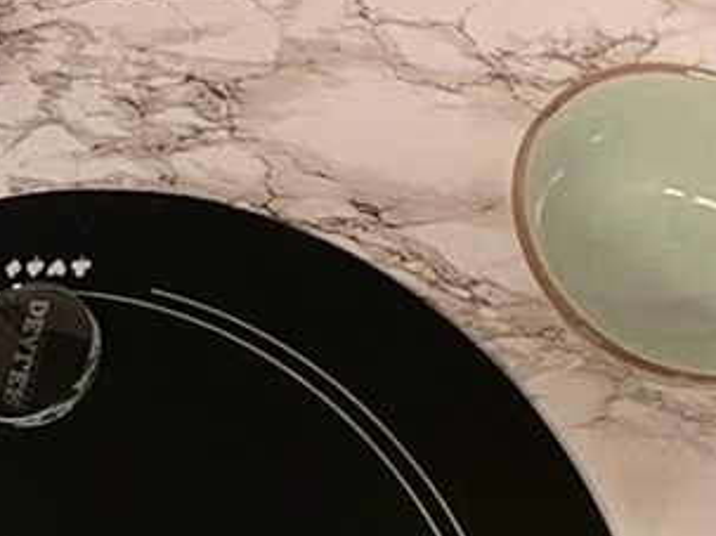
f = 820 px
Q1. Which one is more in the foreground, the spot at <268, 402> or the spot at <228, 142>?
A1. The spot at <268, 402>

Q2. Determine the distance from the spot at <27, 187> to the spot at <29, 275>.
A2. 5.1 centimetres

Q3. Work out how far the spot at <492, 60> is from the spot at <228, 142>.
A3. 12.7 centimetres

